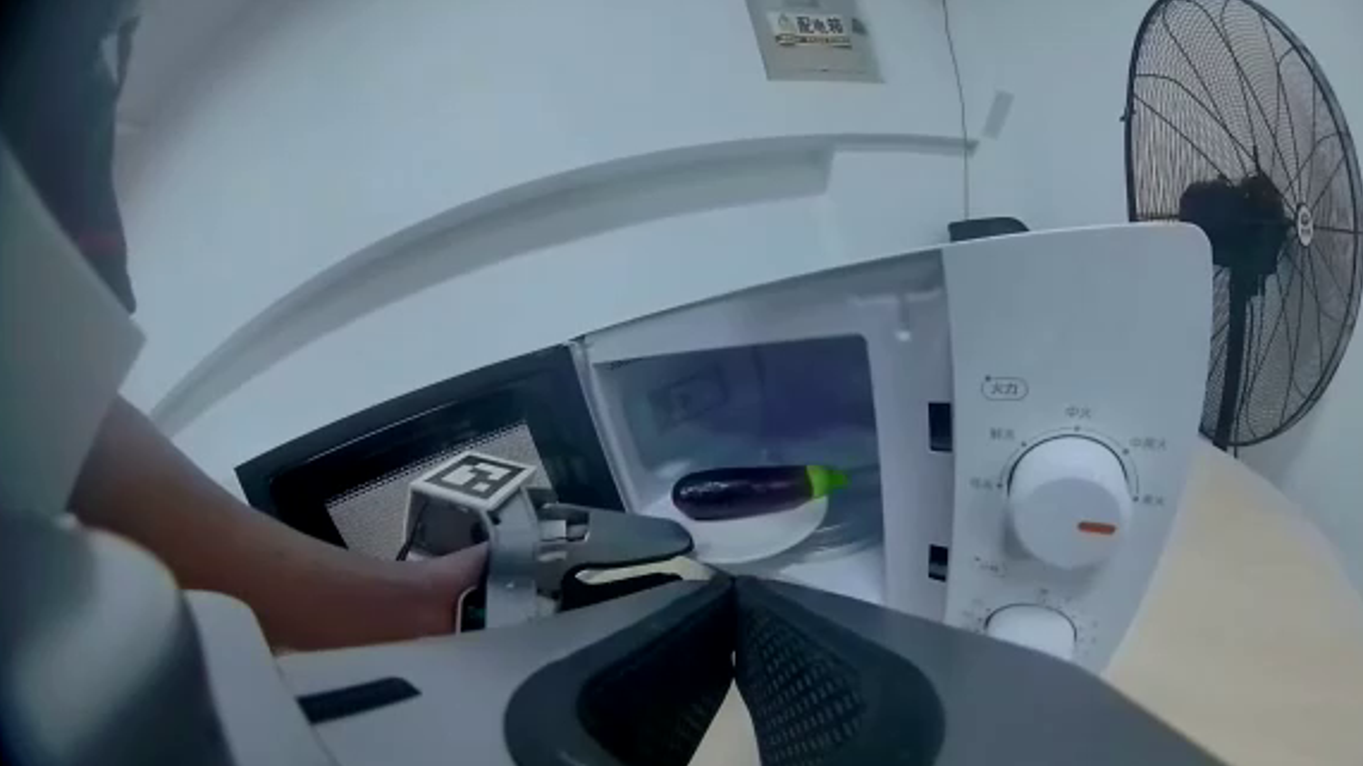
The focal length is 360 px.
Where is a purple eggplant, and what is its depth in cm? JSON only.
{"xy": [750, 487], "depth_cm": 31.0}
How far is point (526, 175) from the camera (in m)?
0.843
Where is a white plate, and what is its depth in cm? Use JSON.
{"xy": [765, 535], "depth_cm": 28.9}
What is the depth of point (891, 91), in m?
0.999
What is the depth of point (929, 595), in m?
0.174
